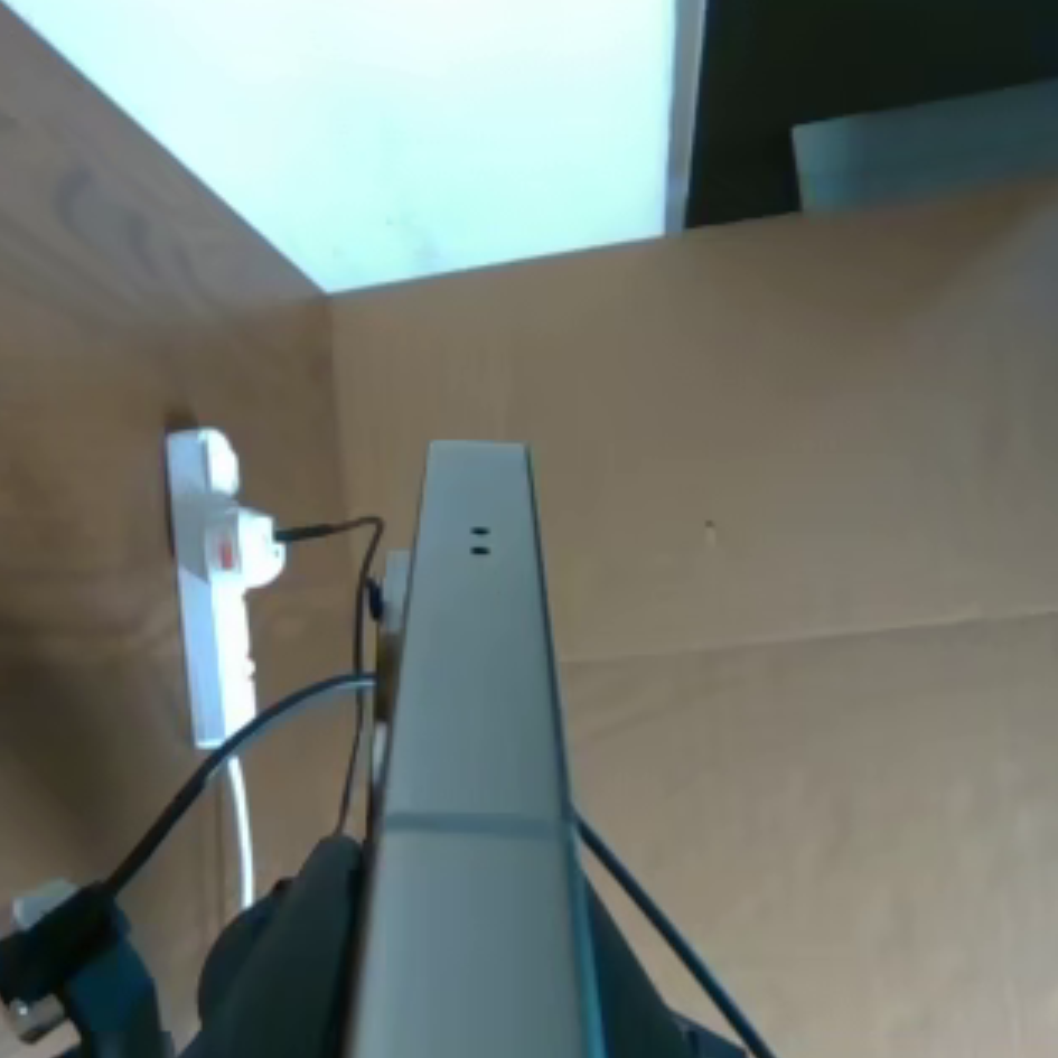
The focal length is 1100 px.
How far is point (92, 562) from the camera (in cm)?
59.8
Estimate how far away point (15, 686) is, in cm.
50.7
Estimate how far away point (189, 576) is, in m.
0.698
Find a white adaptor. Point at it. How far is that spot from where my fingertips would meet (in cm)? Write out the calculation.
Where the fingertips would meet: at (439, 894), depth ≈ 9.5 cm
White adaptor: at (226, 545), depth ≈ 68.3 cm
Ahead = object depth − fingertip depth = 68.3 − 9.5 = 58.8 cm
Right of the fingertips ≈ -13.9 cm
Down from the fingertips ≈ -1.0 cm
Total distance = √(ahead² + right² + down²) = √(58.8² + (-13.9)² + (-1.0)²) = 60.4 cm
